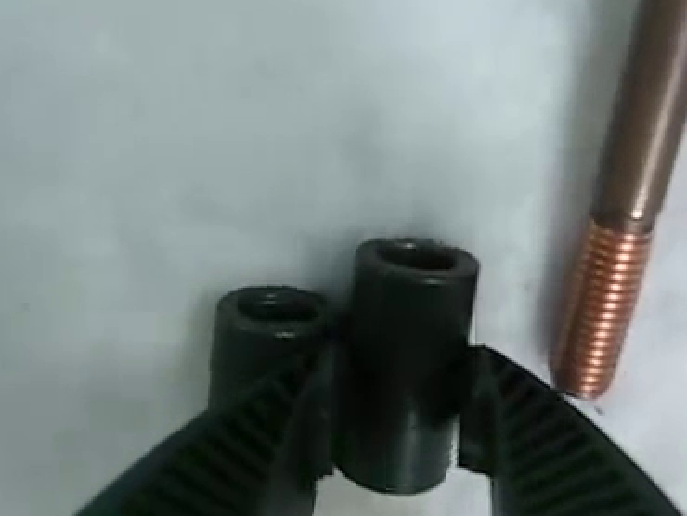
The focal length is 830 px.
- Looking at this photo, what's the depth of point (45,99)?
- Close to 12.2cm.
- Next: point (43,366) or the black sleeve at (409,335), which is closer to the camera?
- the black sleeve at (409,335)
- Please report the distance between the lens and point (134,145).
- 12.3cm from the camera.
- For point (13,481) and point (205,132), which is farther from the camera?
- My answer is point (13,481).
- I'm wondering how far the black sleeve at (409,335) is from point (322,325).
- Somewhere around 1.5cm.
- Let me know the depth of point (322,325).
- The camera is 12.4cm from point (322,325).
